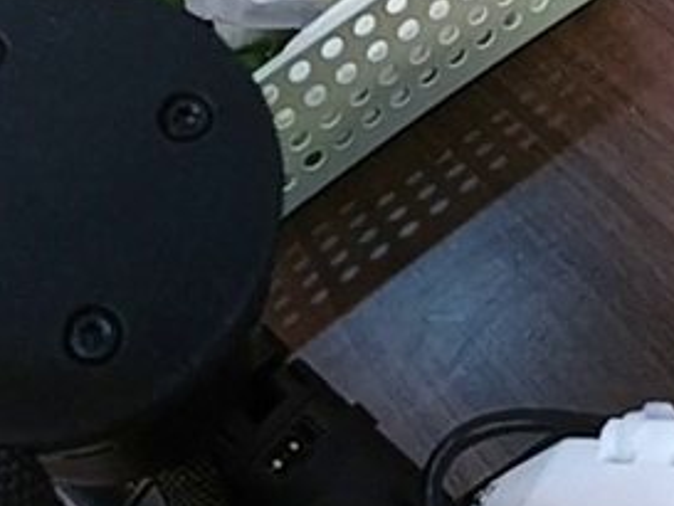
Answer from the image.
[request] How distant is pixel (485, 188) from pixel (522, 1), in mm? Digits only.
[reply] 83
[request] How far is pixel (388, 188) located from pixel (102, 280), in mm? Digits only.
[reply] 278
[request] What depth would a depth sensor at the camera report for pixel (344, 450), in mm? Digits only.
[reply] 145
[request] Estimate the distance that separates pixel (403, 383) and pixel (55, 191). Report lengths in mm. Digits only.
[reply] 237
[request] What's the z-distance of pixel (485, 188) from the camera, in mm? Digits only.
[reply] 339
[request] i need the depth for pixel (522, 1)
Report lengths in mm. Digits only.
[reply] 341
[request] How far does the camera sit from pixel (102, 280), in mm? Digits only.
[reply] 85
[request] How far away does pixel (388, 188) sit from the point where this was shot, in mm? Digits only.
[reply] 357
